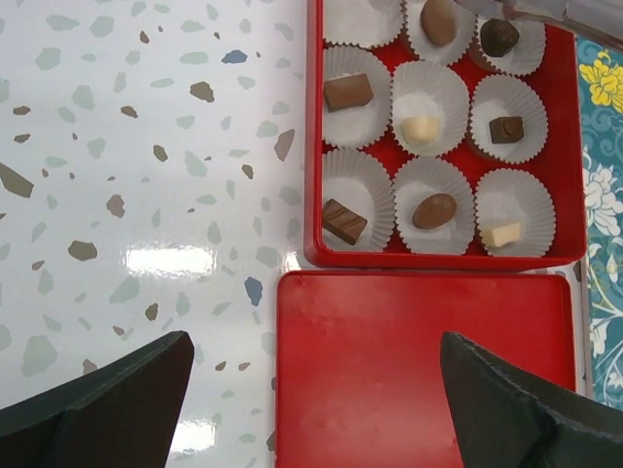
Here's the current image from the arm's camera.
Which item is farther from the fingertips of the robot's gripper, the red box located at (557, 166) or the brown bar located at (344, 223)?
the red box
Tell me: which way should the gripper move sideways to line up with the red lid located at (368, 458), left or right?
right
Quick one: in the image, is the red lid located at (368, 458) down or up from the brown bar located at (344, 223)?
down
i'm wondering: would 1 centimeter forward leave the fingertips short of the red lid located at (368, 458)? Answer yes or no.
yes
